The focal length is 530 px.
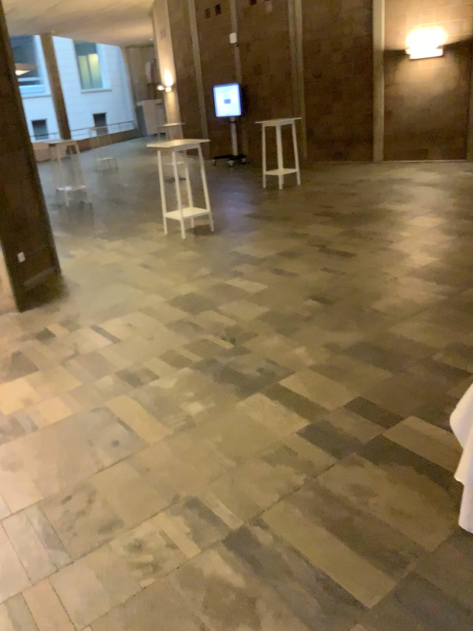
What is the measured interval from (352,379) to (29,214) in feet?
11.2

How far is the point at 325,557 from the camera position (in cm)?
200

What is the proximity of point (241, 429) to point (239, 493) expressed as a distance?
501 mm

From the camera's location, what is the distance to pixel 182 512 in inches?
89.8

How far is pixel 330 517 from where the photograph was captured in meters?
2.18

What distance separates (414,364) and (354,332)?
1.92 feet

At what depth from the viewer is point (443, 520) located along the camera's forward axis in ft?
6.93

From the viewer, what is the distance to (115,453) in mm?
2721

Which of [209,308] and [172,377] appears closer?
[172,377]

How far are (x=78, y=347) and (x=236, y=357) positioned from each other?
125 cm

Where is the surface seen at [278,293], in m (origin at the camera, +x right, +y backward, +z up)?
(0.38, -4.64, 0.13)

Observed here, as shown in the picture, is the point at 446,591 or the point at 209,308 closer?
the point at 446,591

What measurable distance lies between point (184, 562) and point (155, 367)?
1.67 meters

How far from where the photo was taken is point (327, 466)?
2484 mm

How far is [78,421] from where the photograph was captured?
3033 mm

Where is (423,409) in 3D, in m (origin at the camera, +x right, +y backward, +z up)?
(1.01, -2.83, -0.54)

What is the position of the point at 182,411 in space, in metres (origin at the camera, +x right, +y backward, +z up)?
(-0.30, -3.04, -0.59)

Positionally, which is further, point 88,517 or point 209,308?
point 209,308

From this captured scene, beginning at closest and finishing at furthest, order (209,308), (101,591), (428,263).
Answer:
(101,591)
(209,308)
(428,263)

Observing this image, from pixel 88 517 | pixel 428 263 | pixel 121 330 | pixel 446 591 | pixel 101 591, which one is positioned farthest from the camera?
pixel 428 263

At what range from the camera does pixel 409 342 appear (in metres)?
3.56

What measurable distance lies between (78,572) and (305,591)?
87 cm

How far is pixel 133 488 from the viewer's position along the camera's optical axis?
2459 millimetres
